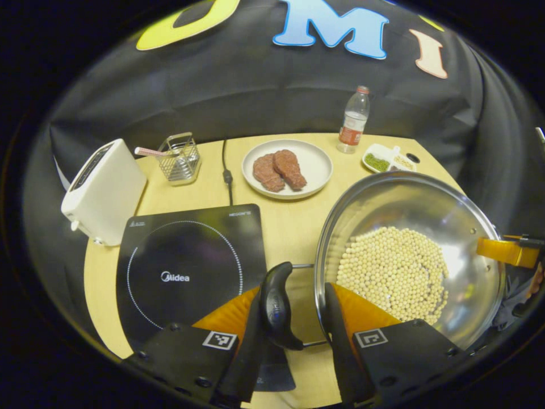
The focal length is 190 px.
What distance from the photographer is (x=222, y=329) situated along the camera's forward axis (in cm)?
7.3

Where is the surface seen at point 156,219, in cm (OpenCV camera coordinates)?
(-21.7, 3.1, 28.9)

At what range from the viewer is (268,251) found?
0.988 feet

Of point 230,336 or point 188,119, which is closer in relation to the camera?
point 230,336

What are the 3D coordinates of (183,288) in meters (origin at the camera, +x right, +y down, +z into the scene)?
(-0.130, 0.134, 0.211)

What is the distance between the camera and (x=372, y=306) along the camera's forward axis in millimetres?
85

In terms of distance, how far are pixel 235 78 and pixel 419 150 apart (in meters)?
0.707

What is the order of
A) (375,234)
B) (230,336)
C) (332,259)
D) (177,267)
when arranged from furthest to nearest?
(177,267)
(375,234)
(332,259)
(230,336)

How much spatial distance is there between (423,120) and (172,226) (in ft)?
2.899

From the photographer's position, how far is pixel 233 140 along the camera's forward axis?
0.537 meters

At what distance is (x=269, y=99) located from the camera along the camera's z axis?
0.437 metres

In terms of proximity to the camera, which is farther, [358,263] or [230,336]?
[358,263]

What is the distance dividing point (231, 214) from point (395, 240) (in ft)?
0.820

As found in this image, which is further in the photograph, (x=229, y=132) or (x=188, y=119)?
(x=229, y=132)

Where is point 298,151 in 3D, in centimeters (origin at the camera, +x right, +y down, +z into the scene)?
(6.9, -16.1, 46.8)

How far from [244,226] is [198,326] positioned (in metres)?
0.209

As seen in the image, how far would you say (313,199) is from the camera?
375 mm

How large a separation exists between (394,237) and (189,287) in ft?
0.946

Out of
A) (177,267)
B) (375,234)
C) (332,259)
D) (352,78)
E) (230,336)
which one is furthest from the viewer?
(352,78)

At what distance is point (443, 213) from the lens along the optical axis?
6.74 inches

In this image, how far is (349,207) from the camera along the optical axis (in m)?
0.169

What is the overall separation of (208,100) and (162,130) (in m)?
0.181

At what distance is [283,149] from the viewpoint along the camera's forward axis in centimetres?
47.3
